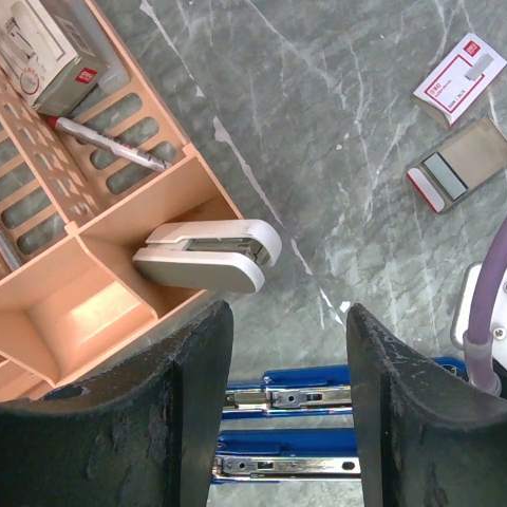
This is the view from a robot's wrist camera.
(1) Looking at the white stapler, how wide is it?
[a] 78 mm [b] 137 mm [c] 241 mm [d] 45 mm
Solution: [d]
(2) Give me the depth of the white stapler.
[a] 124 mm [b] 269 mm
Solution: [b]
